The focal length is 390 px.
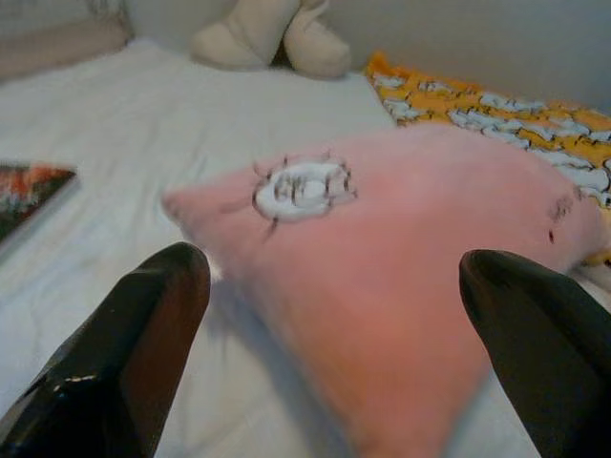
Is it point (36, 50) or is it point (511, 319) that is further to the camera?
point (36, 50)

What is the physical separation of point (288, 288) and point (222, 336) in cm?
10.7

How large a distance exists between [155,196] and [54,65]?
0.659 meters

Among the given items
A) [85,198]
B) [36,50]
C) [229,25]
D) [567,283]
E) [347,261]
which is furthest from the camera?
[229,25]

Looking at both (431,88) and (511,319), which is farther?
(431,88)

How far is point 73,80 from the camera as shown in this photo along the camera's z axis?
0.837 metres

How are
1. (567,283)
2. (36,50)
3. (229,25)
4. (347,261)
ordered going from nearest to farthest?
(567,283) → (347,261) → (36,50) → (229,25)

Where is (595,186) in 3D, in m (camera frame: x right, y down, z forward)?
(0.502, -0.070, 0.669)

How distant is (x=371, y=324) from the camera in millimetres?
227

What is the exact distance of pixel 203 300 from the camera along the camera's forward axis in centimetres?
10.2

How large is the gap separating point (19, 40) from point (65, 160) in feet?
1.807

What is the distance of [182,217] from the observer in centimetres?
32.4

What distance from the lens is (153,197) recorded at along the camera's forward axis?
47.9 cm

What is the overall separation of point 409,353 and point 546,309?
0.165 m

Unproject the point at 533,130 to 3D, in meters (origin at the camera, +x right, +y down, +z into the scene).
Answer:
(0.555, -0.236, 0.940)

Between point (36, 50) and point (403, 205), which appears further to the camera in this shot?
point (36, 50)

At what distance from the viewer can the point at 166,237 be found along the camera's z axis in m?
0.415

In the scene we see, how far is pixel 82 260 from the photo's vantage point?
0.368 metres

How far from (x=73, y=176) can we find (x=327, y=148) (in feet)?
1.115

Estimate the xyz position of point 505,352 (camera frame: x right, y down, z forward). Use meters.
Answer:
(0.044, 0.027, 0.084)

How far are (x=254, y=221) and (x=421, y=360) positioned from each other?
14.6cm

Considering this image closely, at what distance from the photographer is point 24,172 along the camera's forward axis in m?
0.471

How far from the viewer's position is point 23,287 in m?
0.331
